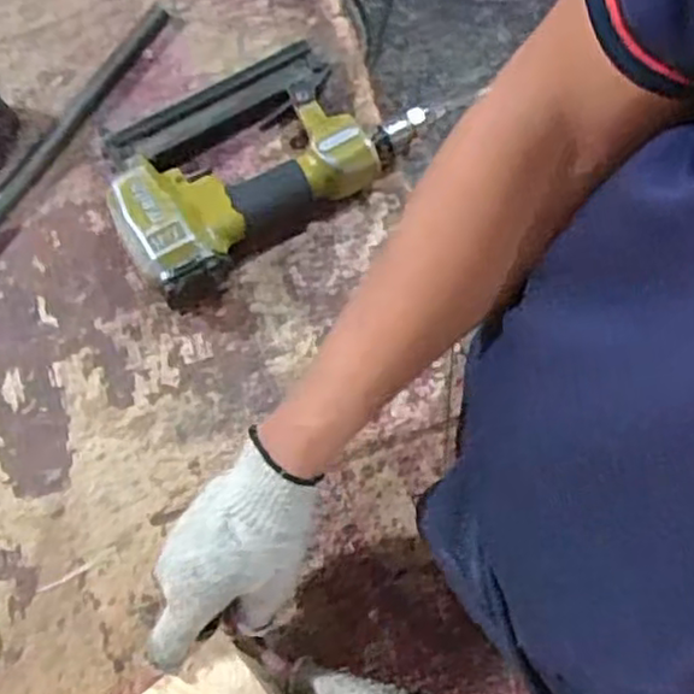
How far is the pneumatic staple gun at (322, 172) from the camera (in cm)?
64.0
